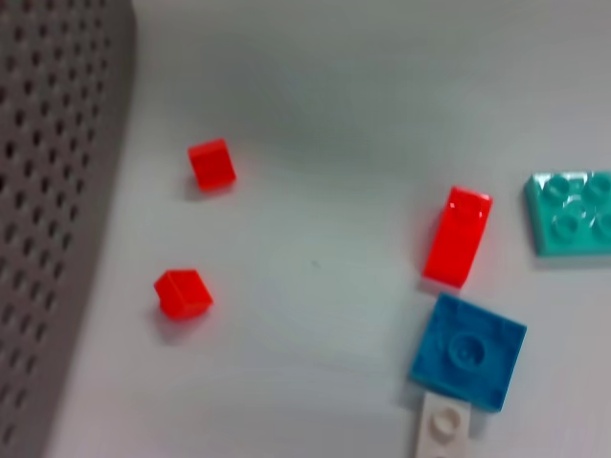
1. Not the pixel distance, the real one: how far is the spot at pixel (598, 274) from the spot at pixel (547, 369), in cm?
4.3 centimetres
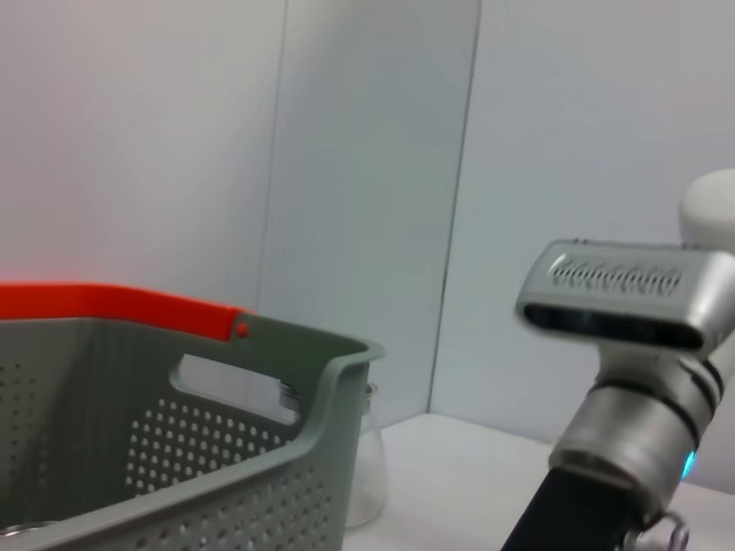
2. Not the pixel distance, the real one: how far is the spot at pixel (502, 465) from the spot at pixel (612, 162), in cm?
39.1 centimetres
